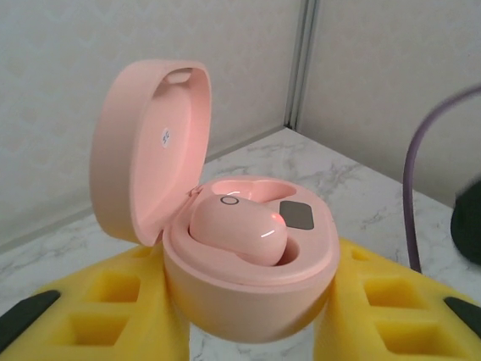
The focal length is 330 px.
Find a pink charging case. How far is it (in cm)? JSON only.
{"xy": [151, 136], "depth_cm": 8.2}
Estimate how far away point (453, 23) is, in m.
0.63
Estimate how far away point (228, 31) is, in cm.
67.1
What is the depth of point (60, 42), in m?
0.46
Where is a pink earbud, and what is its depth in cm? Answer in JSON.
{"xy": [239, 225], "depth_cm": 6.9}
